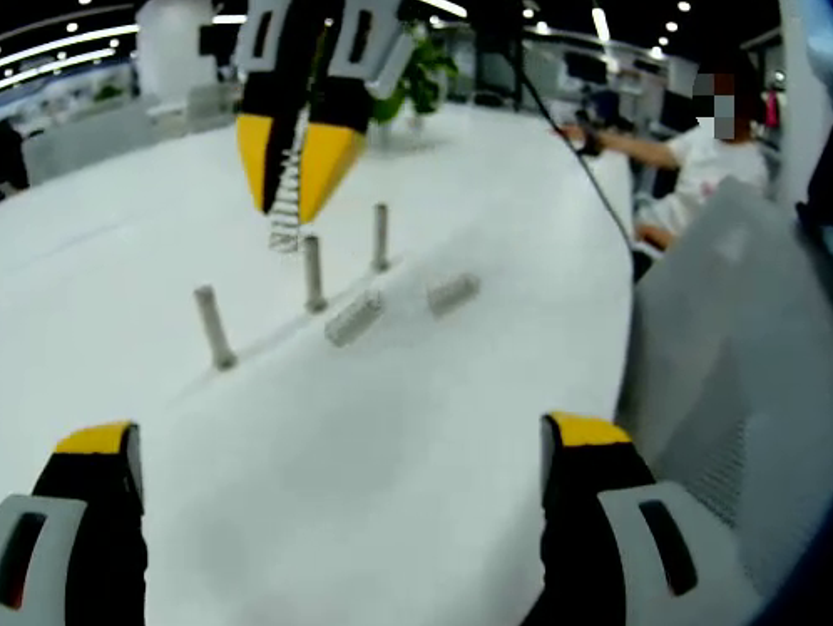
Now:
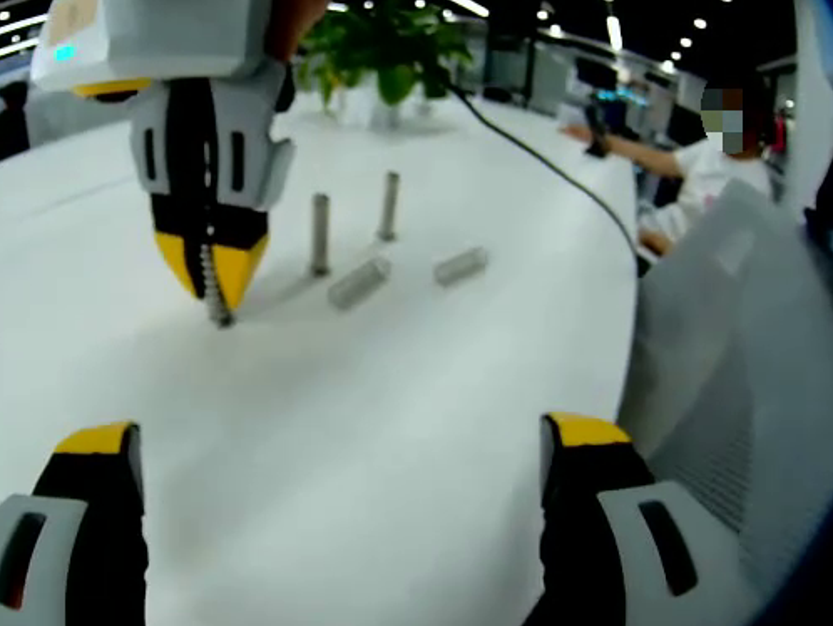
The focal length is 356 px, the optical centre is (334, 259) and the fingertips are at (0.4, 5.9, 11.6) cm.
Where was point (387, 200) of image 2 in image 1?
[378, 231]
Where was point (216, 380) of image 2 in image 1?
[221, 418]
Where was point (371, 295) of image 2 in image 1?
[366, 327]
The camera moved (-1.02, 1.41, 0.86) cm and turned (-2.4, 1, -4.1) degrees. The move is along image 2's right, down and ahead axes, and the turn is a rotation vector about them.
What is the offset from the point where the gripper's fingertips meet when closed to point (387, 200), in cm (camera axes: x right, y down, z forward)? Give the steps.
In image 1: (378, 231)
Lens distortion: small
With the camera's turn undone = (378, 231) rotated by (2.4, -1, 4.1) degrees = (374, 219)
Shift in y = 219 − 200 = 19 px
Pixels from centre = 219 − 259 = -40 px
Depth = (focal length × move down − pixels from centre × move ahead) / shift = (356 × 1.41 − (-40) × 0.86) / 19 = (501.96 − (-34.4)) / 19 = 536.36 / 19 = 28.2 cm
Right of the camera = (x − centre x) × depth / focal length = (387 − 334) × 28.2 / 356 = 4.2 cm
Down from the camera = (y − centre y) × depth / focal length = (200 − 259) × 28.2 / 356 = -4.7 cm
From the fingertips = (right, down, depth) − fingertips = (4.2, -4.7, 28.2) − (0.4, 5.9, 11.6) = (3.8, -10.6, 16.6) cm
Between the fingers? no
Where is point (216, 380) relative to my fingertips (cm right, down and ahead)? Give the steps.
In image 1: (221, 418)
Lens distortion: too large to triangulate
Depth ≈ 17.2 cm
Right of the camera ≈ -6.2 cm
Down from the camera ≈ 6.4 cm
From the fingertips = (right, down, depth) − fingertips = (-6.2, 6.4, 17.2) − (0.4, 5.9, 11.6) = (-6.6, 0.5, 5.6) cm
Between the fingers? no
